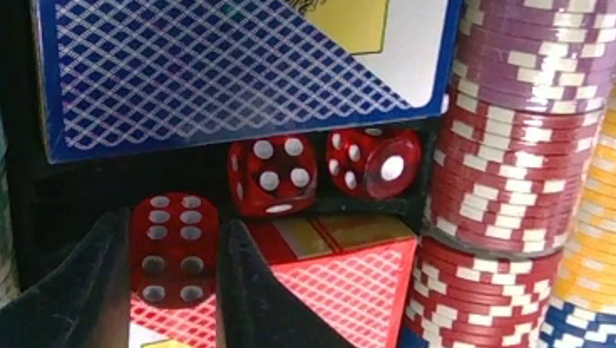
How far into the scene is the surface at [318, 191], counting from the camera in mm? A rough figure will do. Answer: 187
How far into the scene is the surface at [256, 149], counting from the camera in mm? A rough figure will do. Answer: 167
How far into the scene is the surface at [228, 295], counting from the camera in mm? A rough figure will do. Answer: 101
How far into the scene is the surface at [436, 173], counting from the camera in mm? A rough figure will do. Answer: 190
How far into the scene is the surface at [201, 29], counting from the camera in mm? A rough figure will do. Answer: 138
